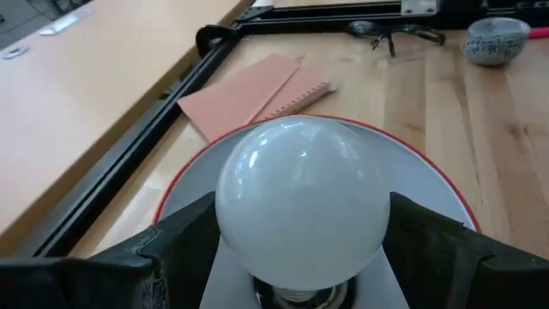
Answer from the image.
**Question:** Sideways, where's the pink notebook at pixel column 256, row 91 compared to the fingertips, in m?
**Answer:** 0.039m to the left, roughly.

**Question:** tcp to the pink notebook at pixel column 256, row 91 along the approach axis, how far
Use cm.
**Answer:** 29.4cm along the approach axis.

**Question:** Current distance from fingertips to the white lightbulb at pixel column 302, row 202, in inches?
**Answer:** approx 1.1in

